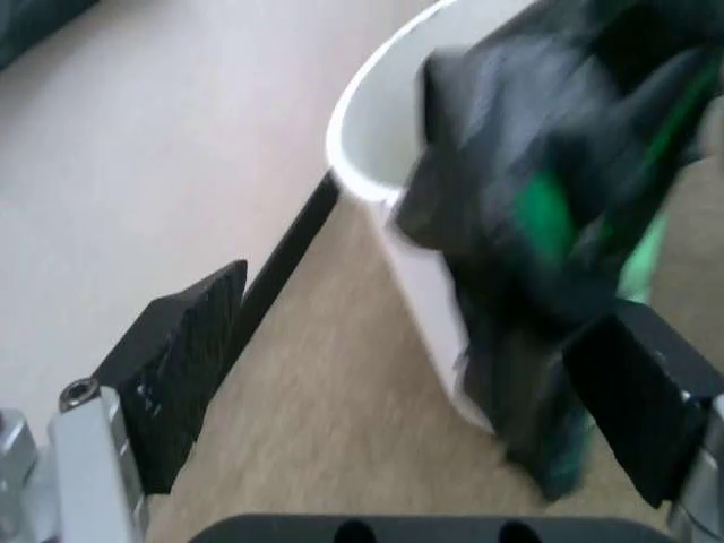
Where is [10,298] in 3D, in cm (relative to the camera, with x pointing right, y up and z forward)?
(-39.3, -2.3, 40.1)

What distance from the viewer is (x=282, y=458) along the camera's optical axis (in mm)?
487

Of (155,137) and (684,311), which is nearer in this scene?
(684,311)

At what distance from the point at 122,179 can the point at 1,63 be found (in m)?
0.137

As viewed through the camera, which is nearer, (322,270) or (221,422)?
(221,422)

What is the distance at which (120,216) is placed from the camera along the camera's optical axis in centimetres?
47.5

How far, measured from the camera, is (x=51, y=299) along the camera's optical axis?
42.8cm

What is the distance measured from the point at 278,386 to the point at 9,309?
0.325 m

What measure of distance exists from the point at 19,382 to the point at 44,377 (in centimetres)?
2.2

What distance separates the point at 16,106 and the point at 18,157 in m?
0.040

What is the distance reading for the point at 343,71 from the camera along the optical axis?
0.757 m

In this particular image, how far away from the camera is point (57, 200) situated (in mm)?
423

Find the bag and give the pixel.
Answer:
(544, 203)

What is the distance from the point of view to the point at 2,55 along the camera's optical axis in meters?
0.361

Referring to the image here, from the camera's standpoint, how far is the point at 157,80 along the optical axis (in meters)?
0.492

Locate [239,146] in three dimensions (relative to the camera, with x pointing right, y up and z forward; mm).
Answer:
(-202, 153, 596)

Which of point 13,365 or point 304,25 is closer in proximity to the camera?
point 13,365

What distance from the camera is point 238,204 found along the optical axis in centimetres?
60.6
